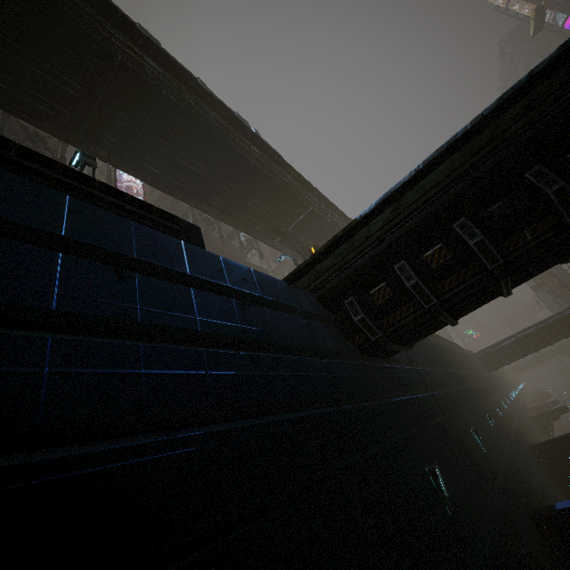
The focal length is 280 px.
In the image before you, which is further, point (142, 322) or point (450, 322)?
point (450, 322)

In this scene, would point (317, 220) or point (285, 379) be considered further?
point (317, 220)

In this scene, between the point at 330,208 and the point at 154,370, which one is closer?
the point at 154,370

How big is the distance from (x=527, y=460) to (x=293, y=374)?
18626 millimetres

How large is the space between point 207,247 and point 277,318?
21.7 metres

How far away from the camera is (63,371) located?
2264 millimetres

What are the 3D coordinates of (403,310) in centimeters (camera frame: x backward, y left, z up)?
(-613, -254, -55)

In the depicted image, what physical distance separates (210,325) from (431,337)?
62.2 feet

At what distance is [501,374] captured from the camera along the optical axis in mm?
44750

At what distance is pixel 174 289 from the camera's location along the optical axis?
370cm

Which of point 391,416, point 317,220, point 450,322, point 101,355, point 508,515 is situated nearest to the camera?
point 101,355

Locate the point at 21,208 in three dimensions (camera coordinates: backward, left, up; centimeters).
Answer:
(-284, 262, 76)

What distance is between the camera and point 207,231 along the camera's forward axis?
89.2 feet

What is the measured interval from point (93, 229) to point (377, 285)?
219 inches

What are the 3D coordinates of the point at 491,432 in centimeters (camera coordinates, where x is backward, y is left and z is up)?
(-1371, -992, -709)

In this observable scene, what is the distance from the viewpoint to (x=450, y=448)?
826cm

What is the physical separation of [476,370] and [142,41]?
2938 cm

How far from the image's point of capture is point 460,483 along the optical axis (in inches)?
287

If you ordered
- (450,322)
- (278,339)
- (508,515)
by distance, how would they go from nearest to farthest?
(278,339) < (450,322) < (508,515)

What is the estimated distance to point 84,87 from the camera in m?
11.3

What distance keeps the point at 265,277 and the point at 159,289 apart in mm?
2555

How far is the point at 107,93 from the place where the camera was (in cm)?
1170

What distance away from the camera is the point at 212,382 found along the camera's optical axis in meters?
3.25
